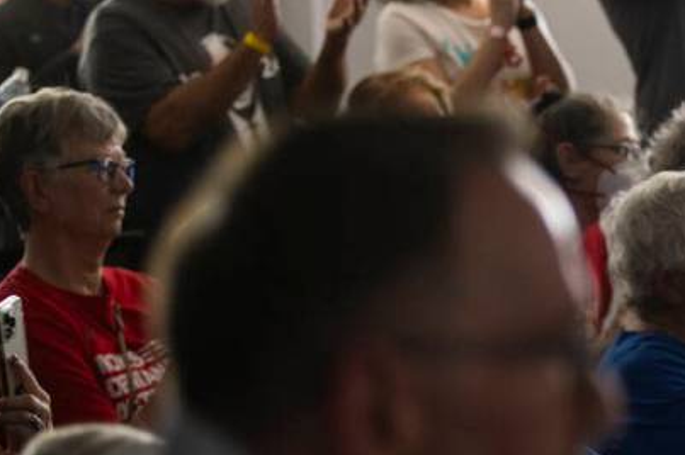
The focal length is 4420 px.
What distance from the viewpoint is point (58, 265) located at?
6348mm

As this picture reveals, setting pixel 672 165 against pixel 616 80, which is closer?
pixel 672 165

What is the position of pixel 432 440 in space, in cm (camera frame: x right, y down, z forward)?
(3, 8, 170)

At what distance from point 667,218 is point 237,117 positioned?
2.62 m

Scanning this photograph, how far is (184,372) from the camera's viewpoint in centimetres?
174

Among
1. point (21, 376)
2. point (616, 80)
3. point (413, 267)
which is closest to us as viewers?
point (413, 267)

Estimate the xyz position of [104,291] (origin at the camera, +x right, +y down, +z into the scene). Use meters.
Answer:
(-0.35, 0.09, 6.44)

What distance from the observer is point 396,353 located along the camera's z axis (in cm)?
168

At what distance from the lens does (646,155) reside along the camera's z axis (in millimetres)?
7595

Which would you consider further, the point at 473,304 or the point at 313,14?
the point at 313,14

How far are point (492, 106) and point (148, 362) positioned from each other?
4213mm

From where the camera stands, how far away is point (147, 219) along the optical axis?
8.22m

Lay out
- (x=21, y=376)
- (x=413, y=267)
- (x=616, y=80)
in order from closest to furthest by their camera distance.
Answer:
1. (x=413, y=267)
2. (x=21, y=376)
3. (x=616, y=80)

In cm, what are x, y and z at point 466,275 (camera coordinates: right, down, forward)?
(5, 2, 171)

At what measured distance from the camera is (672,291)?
6056 mm

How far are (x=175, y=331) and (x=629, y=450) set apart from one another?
3974 mm

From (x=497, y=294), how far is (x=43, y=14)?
24.8 ft

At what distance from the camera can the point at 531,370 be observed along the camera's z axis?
5.66ft

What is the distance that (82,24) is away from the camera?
30.6 feet

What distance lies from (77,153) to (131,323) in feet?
0.86

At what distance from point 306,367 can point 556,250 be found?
0.48 feet

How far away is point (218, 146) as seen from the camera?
26.7ft

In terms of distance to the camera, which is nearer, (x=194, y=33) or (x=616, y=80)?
(x=194, y=33)
